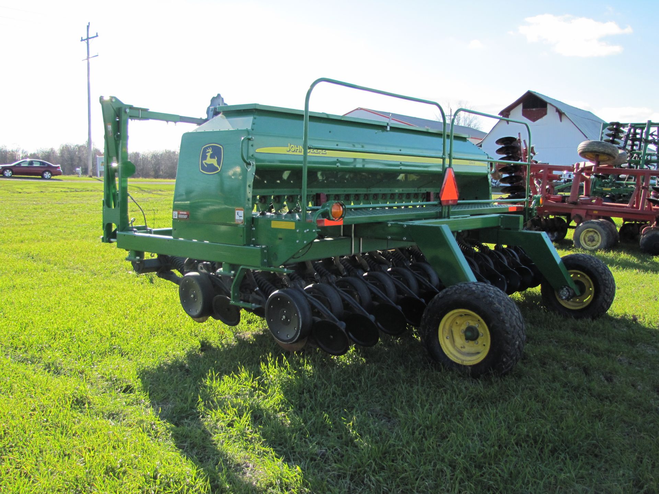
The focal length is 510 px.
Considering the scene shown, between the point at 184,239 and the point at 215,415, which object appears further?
the point at 184,239

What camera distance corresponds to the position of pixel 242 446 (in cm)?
288

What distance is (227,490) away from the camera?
2.49m

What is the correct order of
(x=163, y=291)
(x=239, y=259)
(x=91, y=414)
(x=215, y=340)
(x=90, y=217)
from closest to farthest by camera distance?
(x=91, y=414)
(x=239, y=259)
(x=215, y=340)
(x=163, y=291)
(x=90, y=217)

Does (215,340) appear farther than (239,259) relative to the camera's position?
Yes

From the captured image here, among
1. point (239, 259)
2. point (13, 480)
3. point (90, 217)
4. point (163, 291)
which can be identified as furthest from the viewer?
point (90, 217)

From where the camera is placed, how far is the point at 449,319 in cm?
356

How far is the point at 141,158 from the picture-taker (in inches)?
1457

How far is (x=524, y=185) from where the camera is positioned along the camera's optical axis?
7883mm

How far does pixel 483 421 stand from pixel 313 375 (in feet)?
4.08

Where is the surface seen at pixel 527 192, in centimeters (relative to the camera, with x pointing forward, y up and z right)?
(556, 59, 214)

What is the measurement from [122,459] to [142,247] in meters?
2.35

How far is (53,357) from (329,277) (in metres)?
2.30

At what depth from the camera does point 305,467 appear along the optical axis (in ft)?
8.71

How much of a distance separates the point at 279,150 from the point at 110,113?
73.9 inches

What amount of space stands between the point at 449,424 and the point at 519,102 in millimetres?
36643

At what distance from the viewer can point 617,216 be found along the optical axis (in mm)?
9906

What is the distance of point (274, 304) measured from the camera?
3750 mm

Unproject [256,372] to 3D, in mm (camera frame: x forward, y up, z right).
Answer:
(3824, -931, -546)

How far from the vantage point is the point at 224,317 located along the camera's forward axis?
13.9 ft

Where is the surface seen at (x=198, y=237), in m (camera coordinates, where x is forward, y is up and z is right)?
(4.22, 0.08, -1.08)

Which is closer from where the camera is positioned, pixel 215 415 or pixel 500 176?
pixel 215 415

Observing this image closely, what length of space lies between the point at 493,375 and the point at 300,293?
142 centimetres
